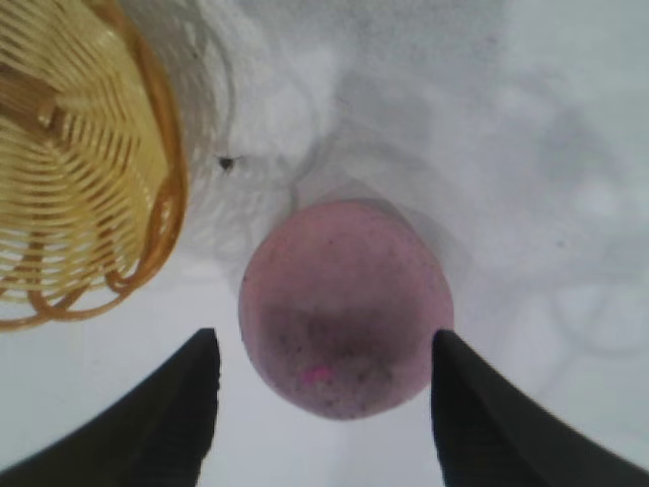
Say the depth of point (112, 323). Give it in centimetres. Answer: 19.0 cm from the camera.
Can you tell me whether point (66, 269) or point (122, 37) is closer to the camera? Answer: Point (122, 37) is in front.
Guess how far point (106, 199) is from the lens. Give it in centimetres. Answer: I'd say 15.8 cm.
Depth to point (463, 255), please. Give it in centimetres. Answer: That's 16.4 cm.
What's the camera's distance to point (297, 265) in centimetres? Answer: Roughly 13.3 cm from the viewpoint.
